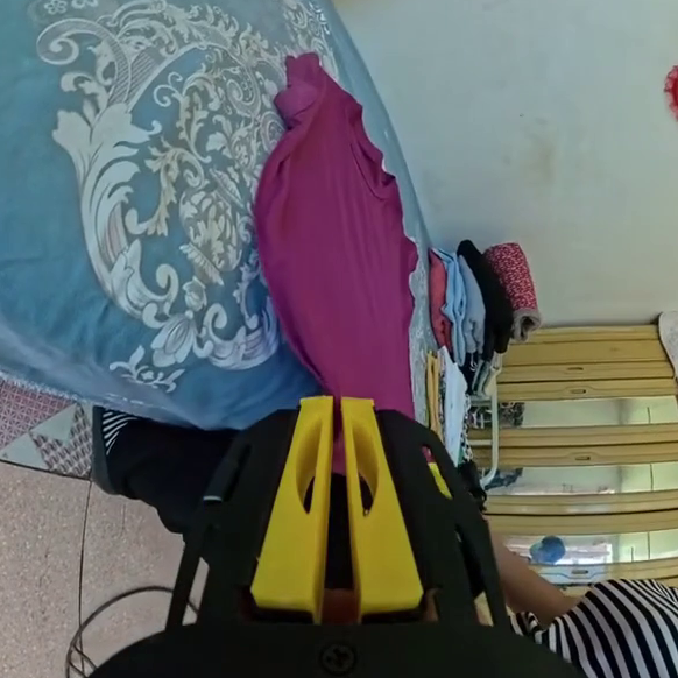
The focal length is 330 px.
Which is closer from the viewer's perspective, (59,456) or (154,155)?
(154,155)

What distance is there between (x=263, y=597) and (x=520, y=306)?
55.64 inches

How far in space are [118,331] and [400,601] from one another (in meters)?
0.23

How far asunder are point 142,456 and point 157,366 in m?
0.42

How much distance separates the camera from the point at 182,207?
22.8 cm

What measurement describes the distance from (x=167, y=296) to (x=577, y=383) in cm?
242.0

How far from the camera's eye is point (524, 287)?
4.142 ft

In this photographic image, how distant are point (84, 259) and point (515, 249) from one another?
1564 millimetres

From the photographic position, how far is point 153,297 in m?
0.21

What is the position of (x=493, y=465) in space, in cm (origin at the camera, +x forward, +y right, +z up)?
(186.3, 101.6, -78.2)

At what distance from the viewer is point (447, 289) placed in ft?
4.36

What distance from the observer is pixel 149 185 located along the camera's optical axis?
7.96 inches

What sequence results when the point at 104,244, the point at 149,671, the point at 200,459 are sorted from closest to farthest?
the point at 149,671 < the point at 104,244 < the point at 200,459

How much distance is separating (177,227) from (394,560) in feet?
0.82

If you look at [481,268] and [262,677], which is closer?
[262,677]

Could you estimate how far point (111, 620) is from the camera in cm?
49.5

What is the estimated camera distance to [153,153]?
20.4 cm

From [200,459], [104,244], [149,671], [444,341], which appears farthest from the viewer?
[444,341]

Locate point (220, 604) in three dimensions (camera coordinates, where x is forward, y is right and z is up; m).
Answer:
(0.048, -0.025, -0.052)

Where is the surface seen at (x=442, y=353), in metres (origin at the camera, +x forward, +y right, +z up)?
(1.202, 0.389, -0.046)

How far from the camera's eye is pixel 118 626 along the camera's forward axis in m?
0.51

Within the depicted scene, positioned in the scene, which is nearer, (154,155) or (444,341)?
(154,155)

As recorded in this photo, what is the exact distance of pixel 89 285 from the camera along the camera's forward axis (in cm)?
17.1
